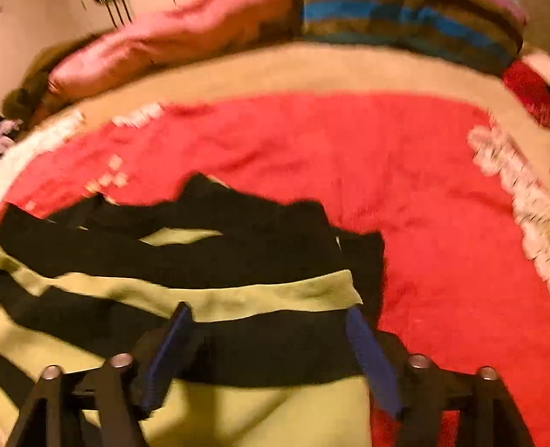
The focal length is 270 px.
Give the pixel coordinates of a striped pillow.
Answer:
(406,13)

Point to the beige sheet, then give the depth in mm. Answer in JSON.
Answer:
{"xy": [315, 69], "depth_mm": 422}

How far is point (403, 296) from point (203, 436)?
0.140 meters

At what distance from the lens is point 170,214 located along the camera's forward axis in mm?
204

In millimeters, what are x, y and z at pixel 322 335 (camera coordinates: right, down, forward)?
(24, 55, 121)

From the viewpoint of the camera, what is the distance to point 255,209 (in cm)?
19.1

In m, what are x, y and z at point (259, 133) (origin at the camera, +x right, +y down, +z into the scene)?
(-0.016, -0.095, 0.268)

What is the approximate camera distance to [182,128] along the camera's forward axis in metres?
0.299

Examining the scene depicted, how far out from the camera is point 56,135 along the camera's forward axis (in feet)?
1.610

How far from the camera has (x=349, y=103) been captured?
0.961 feet

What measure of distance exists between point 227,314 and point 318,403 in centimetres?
6.6

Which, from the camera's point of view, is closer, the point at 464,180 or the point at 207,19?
the point at 464,180

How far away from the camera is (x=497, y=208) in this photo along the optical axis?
0.565ft

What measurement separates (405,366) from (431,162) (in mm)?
207

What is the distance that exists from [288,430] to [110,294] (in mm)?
124

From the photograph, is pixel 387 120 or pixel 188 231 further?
pixel 387 120

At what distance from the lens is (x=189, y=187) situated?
206mm

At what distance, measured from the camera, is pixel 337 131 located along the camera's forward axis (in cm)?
25.5

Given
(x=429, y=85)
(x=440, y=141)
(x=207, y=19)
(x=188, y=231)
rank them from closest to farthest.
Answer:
(x=188, y=231)
(x=440, y=141)
(x=429, y=85)
(x=207, y=19)
